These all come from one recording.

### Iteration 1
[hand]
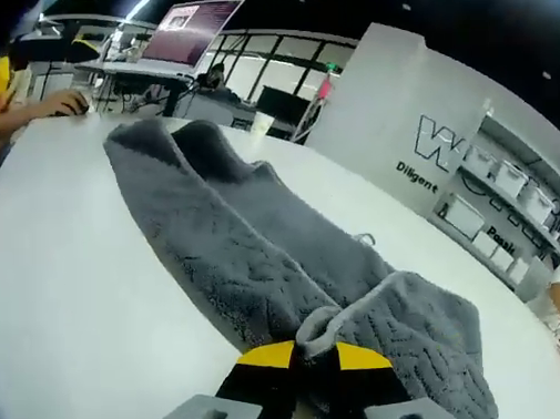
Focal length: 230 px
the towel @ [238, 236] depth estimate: 20.0 cm
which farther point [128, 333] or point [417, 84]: Point [417, 84]

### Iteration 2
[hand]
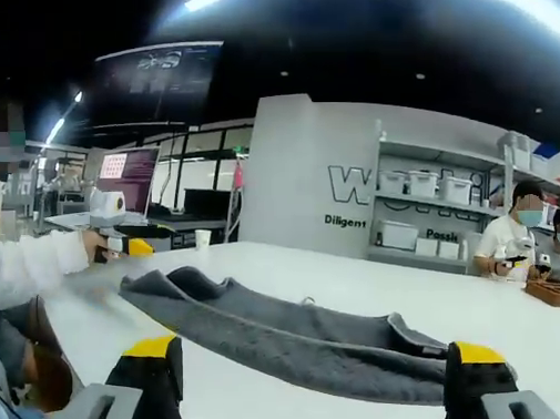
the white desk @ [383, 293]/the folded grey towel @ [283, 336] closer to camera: The folded grey towel
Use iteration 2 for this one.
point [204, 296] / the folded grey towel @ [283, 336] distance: 21.2 cm
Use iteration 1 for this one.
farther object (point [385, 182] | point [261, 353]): Point [385, 182]
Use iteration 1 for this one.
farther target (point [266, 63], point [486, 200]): Point [266, 63]
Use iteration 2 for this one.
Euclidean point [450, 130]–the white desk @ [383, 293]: 289.8 cm
